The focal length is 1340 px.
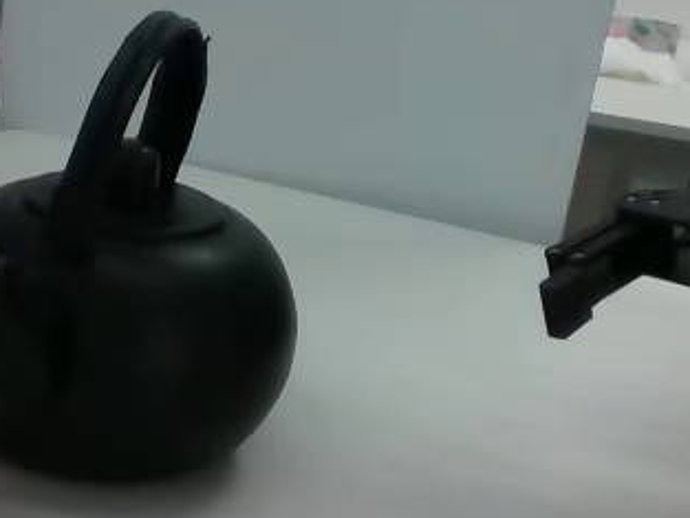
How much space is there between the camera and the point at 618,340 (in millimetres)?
696

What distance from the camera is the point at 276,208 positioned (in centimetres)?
83.5

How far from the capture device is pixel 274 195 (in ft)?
2.86

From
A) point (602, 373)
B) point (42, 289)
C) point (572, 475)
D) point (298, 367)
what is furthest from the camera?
point (602, 373)

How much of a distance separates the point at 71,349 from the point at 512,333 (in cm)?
31.3

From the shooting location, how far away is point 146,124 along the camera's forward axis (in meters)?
0.48

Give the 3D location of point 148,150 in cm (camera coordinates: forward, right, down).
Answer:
(44.9, -6.6, -3.6)

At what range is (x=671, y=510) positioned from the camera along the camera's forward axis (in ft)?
1.69

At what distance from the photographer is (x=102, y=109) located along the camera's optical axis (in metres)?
0.41

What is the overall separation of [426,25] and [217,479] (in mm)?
445

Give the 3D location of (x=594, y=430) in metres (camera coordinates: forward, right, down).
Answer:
(0.574, 0.101, 0.070)

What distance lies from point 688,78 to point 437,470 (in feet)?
5.17

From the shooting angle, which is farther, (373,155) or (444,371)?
(373,155)

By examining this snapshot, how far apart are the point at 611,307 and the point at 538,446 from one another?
219 mm

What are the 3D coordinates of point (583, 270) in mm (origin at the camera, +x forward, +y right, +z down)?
(423, 73, 3)

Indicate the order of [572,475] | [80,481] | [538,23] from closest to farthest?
[80,481], [572,475], [538,23]

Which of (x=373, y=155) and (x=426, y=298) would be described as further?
(x=373, y=155)

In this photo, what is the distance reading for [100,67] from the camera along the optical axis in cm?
89.6

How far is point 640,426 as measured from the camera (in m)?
0.59

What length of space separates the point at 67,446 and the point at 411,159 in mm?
482

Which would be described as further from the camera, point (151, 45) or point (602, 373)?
point (602, 373)

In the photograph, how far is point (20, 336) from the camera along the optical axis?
39.1 cm

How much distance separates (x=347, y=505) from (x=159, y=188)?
127 millimetres
